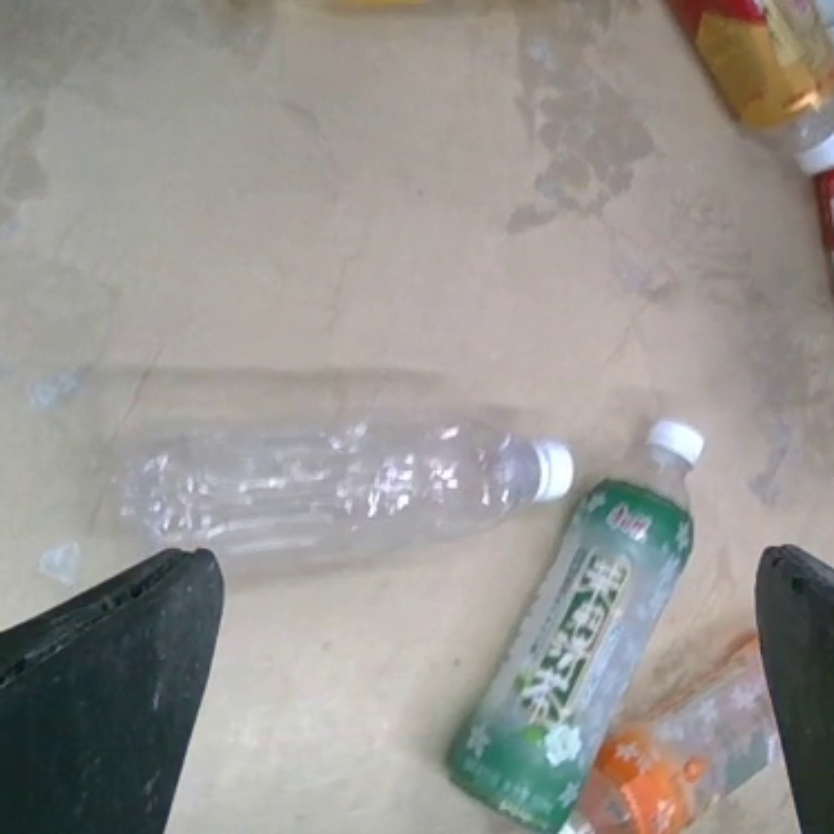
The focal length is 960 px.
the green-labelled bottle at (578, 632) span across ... 6 cm
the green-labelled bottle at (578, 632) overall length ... 21 cm
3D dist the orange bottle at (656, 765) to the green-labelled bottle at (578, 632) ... 9 cm
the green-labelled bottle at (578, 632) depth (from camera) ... 47 cm
